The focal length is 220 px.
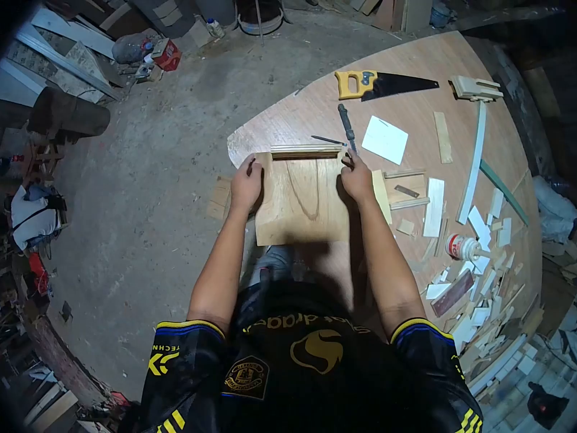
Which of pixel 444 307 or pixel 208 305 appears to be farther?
pixel 444 307

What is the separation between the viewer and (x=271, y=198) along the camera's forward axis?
61.9cm

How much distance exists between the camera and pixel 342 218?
622 mm

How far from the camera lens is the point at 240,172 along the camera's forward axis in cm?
50.1

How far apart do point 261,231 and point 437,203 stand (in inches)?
22.69

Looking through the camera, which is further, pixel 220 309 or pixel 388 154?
pixel 388 154

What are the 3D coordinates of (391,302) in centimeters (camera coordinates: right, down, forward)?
(18.3, 15.4, 34.4)

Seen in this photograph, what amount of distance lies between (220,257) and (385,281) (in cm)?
30.5

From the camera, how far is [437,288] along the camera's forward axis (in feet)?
2.188

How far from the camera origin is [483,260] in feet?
2.141

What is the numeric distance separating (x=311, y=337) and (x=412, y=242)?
514 mm

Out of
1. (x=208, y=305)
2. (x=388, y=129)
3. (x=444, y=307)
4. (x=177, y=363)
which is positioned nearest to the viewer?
(x=177, y=363)

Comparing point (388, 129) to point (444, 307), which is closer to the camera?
point (388, 129)

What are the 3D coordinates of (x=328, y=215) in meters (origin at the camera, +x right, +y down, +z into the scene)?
(0.114, -0.003, 0.623)

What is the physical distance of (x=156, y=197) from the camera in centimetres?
139.2

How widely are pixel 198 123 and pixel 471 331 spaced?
2.009m

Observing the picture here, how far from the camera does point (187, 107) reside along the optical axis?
1.319 metres

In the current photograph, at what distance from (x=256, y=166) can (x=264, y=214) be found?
0.524ft

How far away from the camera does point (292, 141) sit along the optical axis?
605 mm

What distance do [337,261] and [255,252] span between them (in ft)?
2.787

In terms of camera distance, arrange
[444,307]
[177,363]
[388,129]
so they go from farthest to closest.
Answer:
[444,307] → [388,129] → [177,363]

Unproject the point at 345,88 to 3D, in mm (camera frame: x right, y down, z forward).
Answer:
(165, -385, 571)

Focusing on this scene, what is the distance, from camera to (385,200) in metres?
0.604
